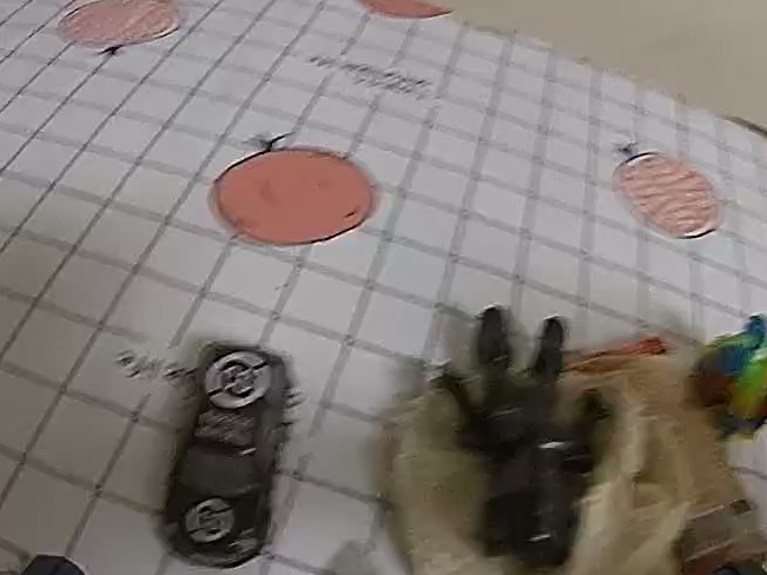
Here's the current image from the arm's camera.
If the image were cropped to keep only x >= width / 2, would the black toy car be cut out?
Yes.

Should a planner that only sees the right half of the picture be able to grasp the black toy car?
No.

